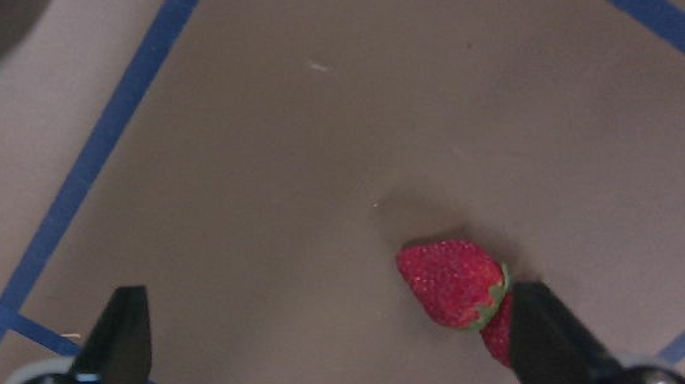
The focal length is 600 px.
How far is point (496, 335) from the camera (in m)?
0.220
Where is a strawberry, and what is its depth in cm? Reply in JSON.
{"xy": [455, 279], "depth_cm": 20.8}
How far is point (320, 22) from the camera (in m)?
0.200
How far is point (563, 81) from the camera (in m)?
0.203
